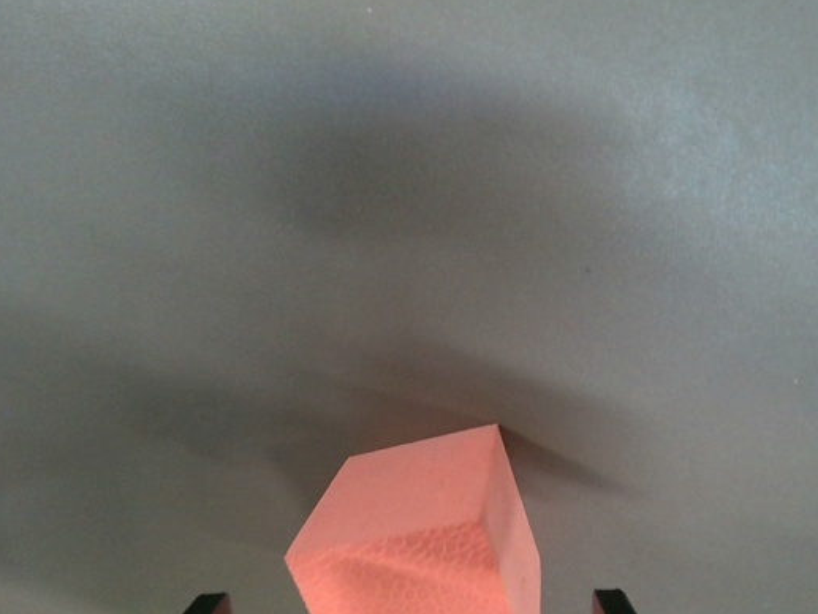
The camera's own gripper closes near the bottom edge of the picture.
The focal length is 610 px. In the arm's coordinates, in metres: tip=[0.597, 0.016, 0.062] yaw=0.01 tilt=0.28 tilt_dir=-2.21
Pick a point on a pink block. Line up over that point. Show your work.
Pink block: pixel (413, 559)
Going straight down, the gripper lands at: (416, 593)
Offset right in the picture ≈ 0.000 m
Offset up in the picture ≈ 0.011 m
Picture right, in the arm's axes = (cos(yaw), sin(yaw)) = (cos(0.01), sin(0.01)) = (1.000, 0.010)
Picture up, in the arm's axes = (-sin(yaw), cos(yaw)) = (-0.010, 1.000)
Move = offset right · picture right + offset up · picture up = 0.000 · (1.000, 0.010) + 0.011 · (-0.010, 1.000) = (0.000, 0.011) m
New position = tip + move = (0.597, 0.016) + (0.000, 0.011) = (0.597, 0.027) m
Length of the move = √(0.000² + 0.011²) = 0.011 m
Already lined up (within 0.02 m)? 0.011 < 0.02, so yes
